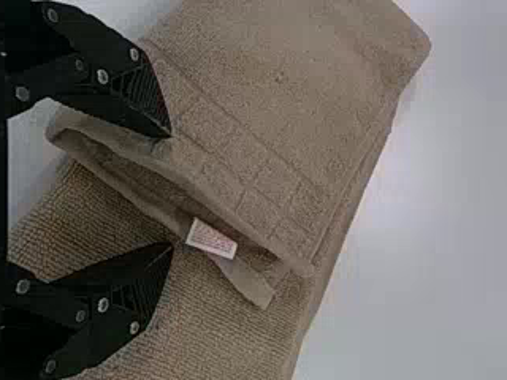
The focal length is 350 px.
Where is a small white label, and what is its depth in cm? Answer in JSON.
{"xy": [213, 239], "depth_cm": 18.9}
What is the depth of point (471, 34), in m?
0.441
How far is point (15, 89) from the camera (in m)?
0.100
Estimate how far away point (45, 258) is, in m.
0.167
